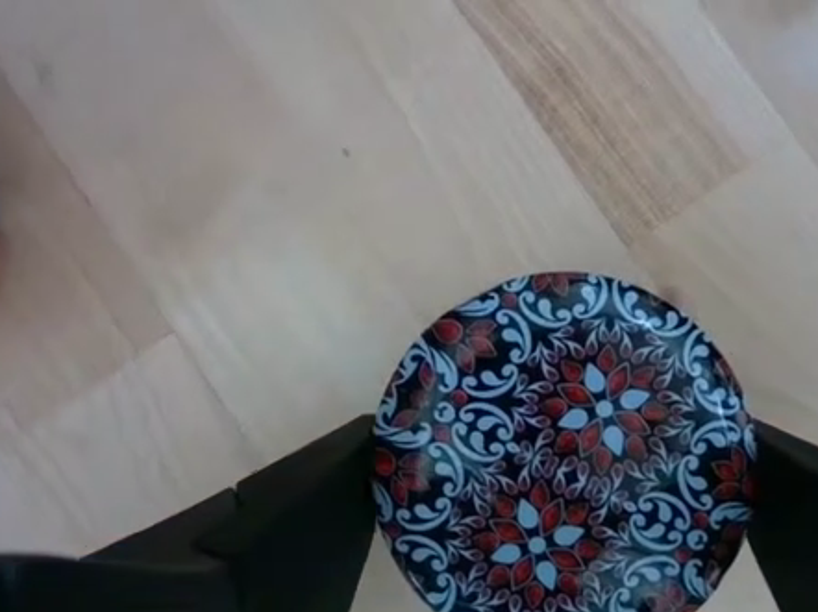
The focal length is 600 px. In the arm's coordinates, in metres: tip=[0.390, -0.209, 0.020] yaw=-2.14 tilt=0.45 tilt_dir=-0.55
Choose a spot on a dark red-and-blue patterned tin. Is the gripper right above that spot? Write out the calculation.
Dark red-and-blue patterned tin: pixel (561, 490)
Spot straight below the gripper: (555, 443)
Error right in the image ~ 0.000 m
Error up in the image ~ -0.007 m
Image right, in the arm's axes = (cos(yaw), sin(yaw)) = (cos(-2.14), sin(-2.14)) = (-0.539, -0.842)
Image up, in the arm's axes = (-sin(yaw), cos(yaw)) = (0.842, -0.539)
Move = error right * image right + error up * image up = 0.000 * (-0.539, -0.842) + (-0.007) * (0.842, -0.539) = (-0.006, 0.004) m
New position = tip + move = (0.390, -0.209) + (-0.006, 0.004) = (0.384, -0.205) m
Distance to move = sqrt((-0.006)**2 + 0.004**2) = 0.007 m
Lined up (within 0.02 m)? 0.007 < 0.02, so yes
